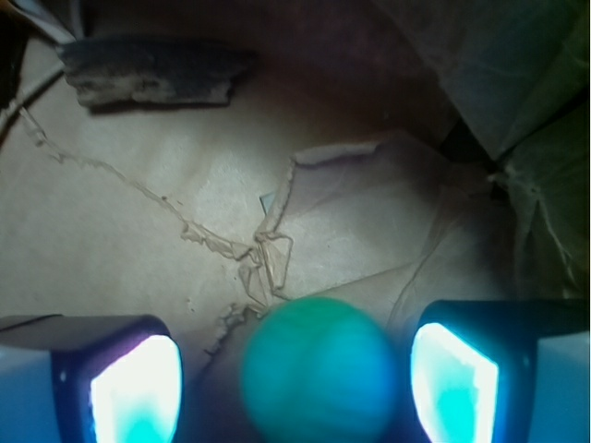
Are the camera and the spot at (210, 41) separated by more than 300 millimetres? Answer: nope
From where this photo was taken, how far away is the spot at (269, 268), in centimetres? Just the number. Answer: 10
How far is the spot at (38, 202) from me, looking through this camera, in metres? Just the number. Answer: 0.10
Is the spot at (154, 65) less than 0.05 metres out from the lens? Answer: nope
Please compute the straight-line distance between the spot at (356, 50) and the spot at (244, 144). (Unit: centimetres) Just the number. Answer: 6
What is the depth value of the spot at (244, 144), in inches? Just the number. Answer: 5
